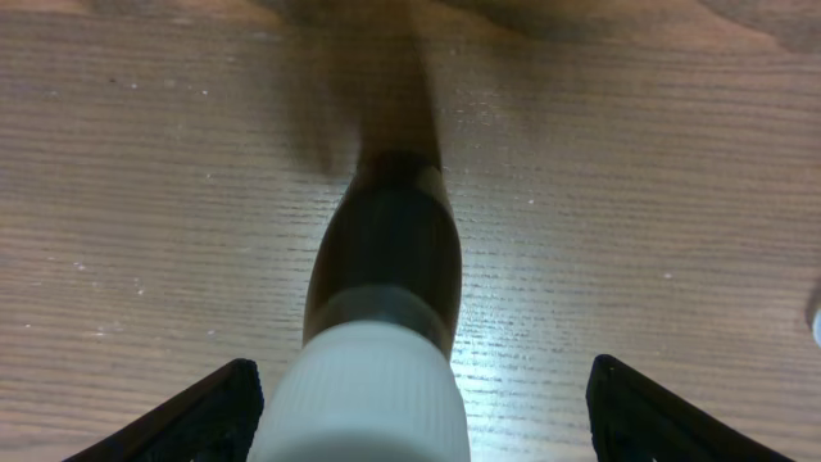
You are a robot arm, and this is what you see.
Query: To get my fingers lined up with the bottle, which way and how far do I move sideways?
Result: Left 5 mm
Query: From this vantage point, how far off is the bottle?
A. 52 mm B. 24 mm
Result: A.
